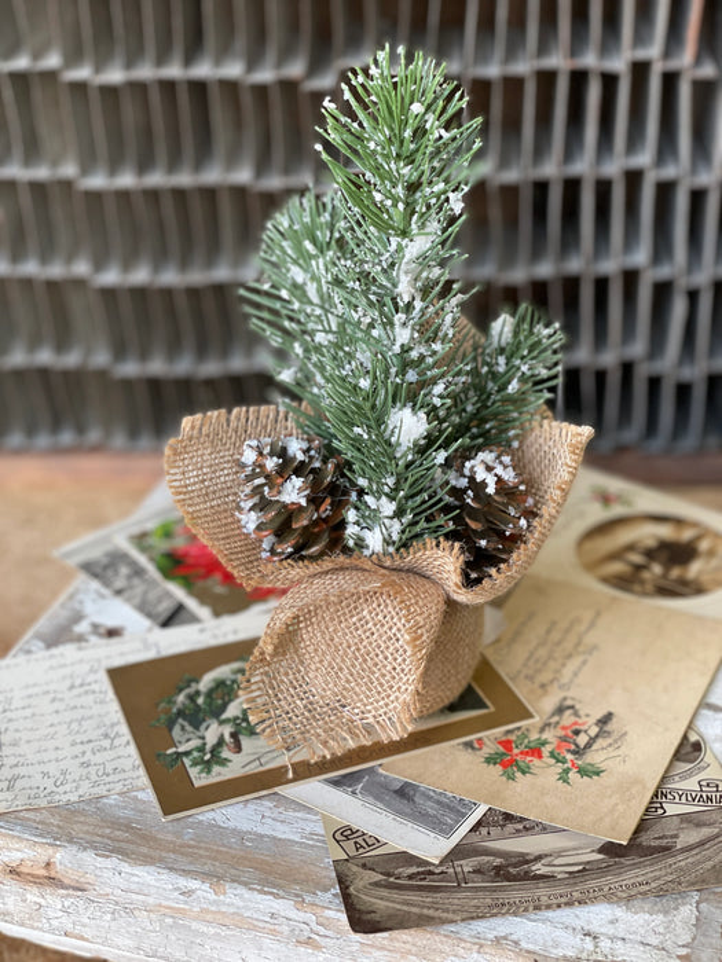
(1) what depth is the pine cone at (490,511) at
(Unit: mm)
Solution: 480mm
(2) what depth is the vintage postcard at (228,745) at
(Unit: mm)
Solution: 524mm
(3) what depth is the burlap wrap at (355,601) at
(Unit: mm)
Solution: 497mm
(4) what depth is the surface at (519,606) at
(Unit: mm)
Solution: 599mm
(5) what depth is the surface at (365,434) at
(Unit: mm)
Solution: 480mm
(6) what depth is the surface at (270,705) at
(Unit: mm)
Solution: 507mm
